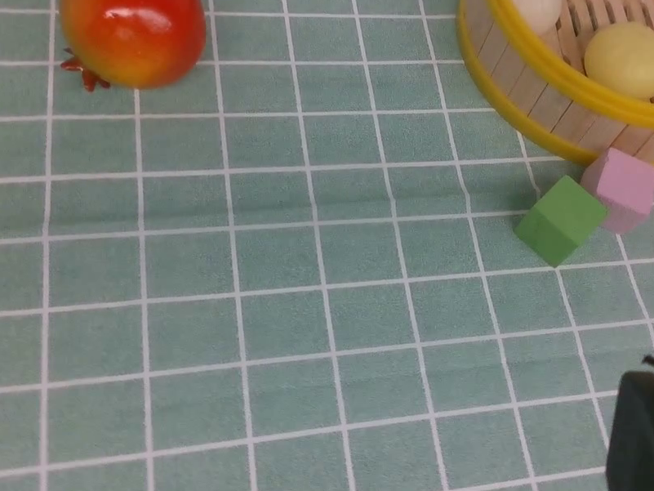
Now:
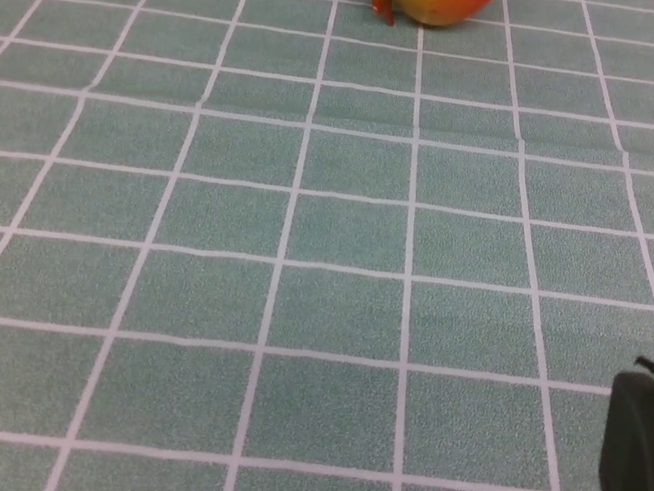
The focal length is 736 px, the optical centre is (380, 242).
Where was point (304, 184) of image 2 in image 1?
[52, 301]
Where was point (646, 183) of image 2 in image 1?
[330, 232]
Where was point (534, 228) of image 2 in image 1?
[244, 300]
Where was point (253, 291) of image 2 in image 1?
[28, 419]
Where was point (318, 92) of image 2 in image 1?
[49, 192]
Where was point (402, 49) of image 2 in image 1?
[120, 117]
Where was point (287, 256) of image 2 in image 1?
[49, 379]
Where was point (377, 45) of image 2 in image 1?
[99, 118]
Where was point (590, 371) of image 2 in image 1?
[282, 422]
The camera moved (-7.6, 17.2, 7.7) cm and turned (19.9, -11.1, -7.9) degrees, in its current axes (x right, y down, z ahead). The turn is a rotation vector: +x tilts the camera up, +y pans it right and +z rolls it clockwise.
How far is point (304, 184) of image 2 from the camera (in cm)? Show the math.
In image 1: (52, 301)
Lens distortion: small
Without the rotation = (52, 301) rotated by (-19.9, 11.1, 7.9) degrees = (170, 524)
Shift in y = 524 − 184 = 340 px
Pixels from centre = 524 − 242 = 282 px
Depth = (focal length × move down − pixels from centre × move ahead) ÷ shift = (736 × 17.2 − 282 × 7.7) ÷ 340 = (12659.2 − 2171.4) ÷ 340 = 10487.8 ÷ 340 = 30.8 cm
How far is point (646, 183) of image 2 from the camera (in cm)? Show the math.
In image 1: (330, 232)
Lens distortion: small
Without the rotation = (330, 232) rotated by (-19.9, 11.1, 7.9) degrees = (459, 501)
Shift in y = 501 − 183 = 318 px
Pixels from centre = 501 − 242 = 259 px
Depth = (focal length × move down − pixels from centre × move ahead) ÷ shift = (736 × 17.2 − 259 × 7.7) ÷ 318 = (12659.2 − 1994.3) ÷ 318 = 10664.9 ÷ 318 = 33.5 cm
